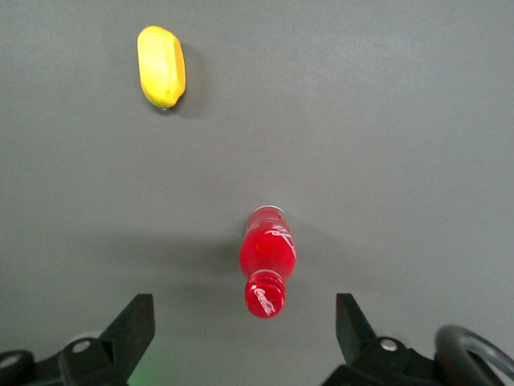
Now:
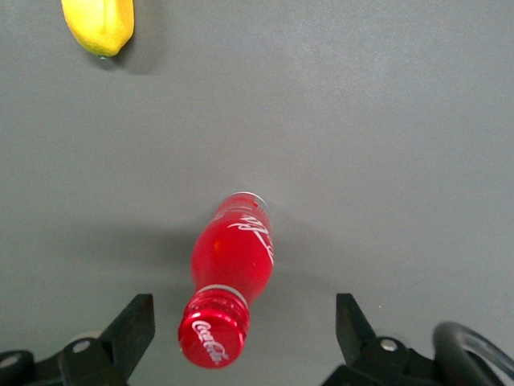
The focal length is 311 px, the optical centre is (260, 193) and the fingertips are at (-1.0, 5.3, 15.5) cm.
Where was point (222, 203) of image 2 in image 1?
[254, 215]
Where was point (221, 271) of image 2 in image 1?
[264, 262]
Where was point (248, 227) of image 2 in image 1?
[278, 233]
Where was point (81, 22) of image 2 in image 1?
[153, 87]
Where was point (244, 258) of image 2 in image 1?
[278, 254]
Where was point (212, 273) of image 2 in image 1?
[259, 264]
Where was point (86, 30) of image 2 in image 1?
[156, 92]
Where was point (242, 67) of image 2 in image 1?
[267, 110]
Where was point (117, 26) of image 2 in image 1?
[177, 88]
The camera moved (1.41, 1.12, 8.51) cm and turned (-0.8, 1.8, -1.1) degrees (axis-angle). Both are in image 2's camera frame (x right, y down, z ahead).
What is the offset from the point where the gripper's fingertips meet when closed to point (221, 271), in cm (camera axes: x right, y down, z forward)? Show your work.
In image 1: (264, 262)
Lens distortion: small
Without the rotation = (264, 262) rotated by (0.8, -1.8, 1.1) degrees = (253, 257)
Parallax in x = 253 − 221 = 32 px
Pixels from centre = 253 − 260 = -7 px
Depth = (focal length × move right − pixels from centre × move ahead) / parallax = (311 × 1.41 − (-7) × 8.51) / 32 = (438.51 − (-59.57)) / 32 = 498.08 / 32 = 15.6 cm
Right of the camera = (x − centre x) × depth / focal length = (221 − 260) × 15.6 / 311 = -2.0 cm
Down from the camera = (y − centre y) × depth / focal length = (271 − 193) × 15.6 / 311 = 3.9 cm
From the fingertips = (right, down, depth) − fingertips = (-2.0, 3.9, 15.6) − (-1.0, 5.3, 15.5) = (-1.0, -1.4, 0.1) cm
If I closed now, would that point be between the fingertips? maybe
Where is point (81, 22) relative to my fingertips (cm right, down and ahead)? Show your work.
In image 1: (153, 87)
Lens distortion: small
Without the rotation = (153, 87) rotated by (0.8, -1.8, 1.1) degrees = (144, 79)
Parallax in x = 144 − 81 = 63 px
Pixels from centre = 144 − 260 = -116 px
Depth = (focal length × move right − pixels from centre × move ahead) / parallax = (311 × 1.41 − (-116) × 8.51) / 63 = (438.51 − (-987.16)) / 63 = 1425.67 / 63 = 22.6 cm
Right of the camera ≈ -13.2 cm
Down from the camera ≈ -12.5 cm
From the fingertips = (right, down, depth) − fingertips = (-13.2, -12.5, 22.6) − (-1.0, 5.3, 15.5) = (-12.2, -17.8, 7.1) cm
If I closed now, would that point be between the fingertips? no
